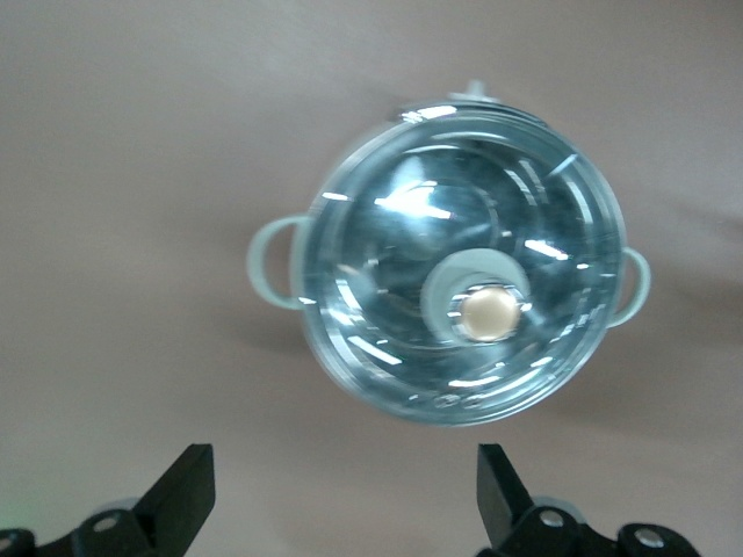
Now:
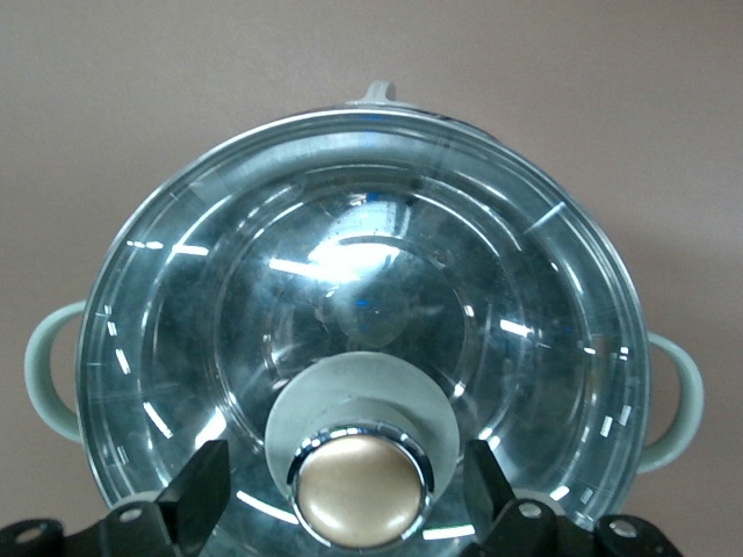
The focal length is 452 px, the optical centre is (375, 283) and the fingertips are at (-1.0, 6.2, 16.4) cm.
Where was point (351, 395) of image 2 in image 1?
[475, 271]
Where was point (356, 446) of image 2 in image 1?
[487, 293]
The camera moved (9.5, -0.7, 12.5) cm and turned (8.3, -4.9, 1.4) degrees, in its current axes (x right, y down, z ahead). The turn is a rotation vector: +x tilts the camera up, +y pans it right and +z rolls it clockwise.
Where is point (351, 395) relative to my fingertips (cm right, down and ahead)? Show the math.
In image 1: (475, 271)
Lens distortion: small
Corrected for the turn = (475, 271) rotated by (-8.3, 4.9, -1.4) degrees = (518, 334)
Shift in x = 518 - 351 = 167 px
Pixels from centre = 518 - 375 = 143 px
Depth = (focal length * move right - pixels from centre * move ahead) / shift = (452 * 9.5 - 143 * 12.5) / 167 = (4294 - 1787.5) / 167 = 2506.5 / 167 = 15.0 cm
Right of the camera = (x - centre x) * depth / focal length = (351 - 375) * 15.0 / 452 = -0.8 cm
Down from the camera = (y - centre y) * depth / focal length = (395 - 283) * 15.0 / 452 = 3.7 cm
Offset = (right, down, depth) - fingertips = (-0.8, 3.7, 15.0) - (-1.0, 6.2, 16.4) = (0.2, -2.5, -1.4) cm
Would the fingertips close on that exact spot? no
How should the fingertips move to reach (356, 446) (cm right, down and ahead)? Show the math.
In image 1: (487, 293)
Lens distortion: small
Corrected for the turn = (487, 293) rotated by (-8.3, 4.9, -1.4) degrees = (532, 357)
Shift in x = 532 - 356 = 176 px
Pixels from centre = 532 - 375 = 157 px
Depth = (focal length * move right - pixels from centre * move ahead) / shift = (452 * 9.5 - 157 * 12.5) / 176 = (4294 - 1962.5) / 176 = 2331.5 / 176 = 13.2 cm
Right of the camera = (x - centre x) * depth / focal length = (356 - 375) * 13.2 / 452 = -0.6 cm
Down from the camera = (y - centre y) * depth / focal length = (446 - 283) * 13.2 / 452 = 4.8 cm
Offset = (right, down, depth) - fingertips = (-0.6, 4.8, 13.2) - (-1.0, 6.2, 16.4) = (0.4, -1.4, -3.2) cm
Would the fingertips close on that exact spot? maybe
